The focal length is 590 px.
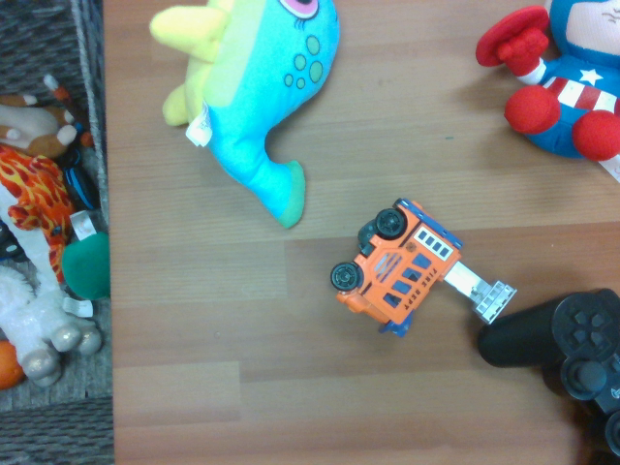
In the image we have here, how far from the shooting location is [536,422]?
0.440 metres

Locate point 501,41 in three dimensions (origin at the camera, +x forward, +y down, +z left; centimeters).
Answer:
(41.4, -13.5, -13.4)

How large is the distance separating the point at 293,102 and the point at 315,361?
0.199m

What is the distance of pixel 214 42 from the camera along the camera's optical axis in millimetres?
406

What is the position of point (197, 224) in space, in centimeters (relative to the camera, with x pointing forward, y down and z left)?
(47.0, -0.8, 9.0)

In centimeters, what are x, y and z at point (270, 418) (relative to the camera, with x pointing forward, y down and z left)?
(45.1, 14.1, 3.0)

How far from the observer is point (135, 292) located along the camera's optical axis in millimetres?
469

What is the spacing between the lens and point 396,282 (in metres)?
0.403

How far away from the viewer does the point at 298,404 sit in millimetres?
450

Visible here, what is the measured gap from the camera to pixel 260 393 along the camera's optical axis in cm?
45.3

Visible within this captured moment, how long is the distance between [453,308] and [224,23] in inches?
10.52

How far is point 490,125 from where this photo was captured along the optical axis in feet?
1.519

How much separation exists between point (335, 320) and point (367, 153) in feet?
0.440

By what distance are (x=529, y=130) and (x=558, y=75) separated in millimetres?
50

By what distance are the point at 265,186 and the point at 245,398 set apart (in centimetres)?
16.4

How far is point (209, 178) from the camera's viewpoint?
1.547 ft

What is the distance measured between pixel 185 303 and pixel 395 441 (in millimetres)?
192

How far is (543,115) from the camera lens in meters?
0.410
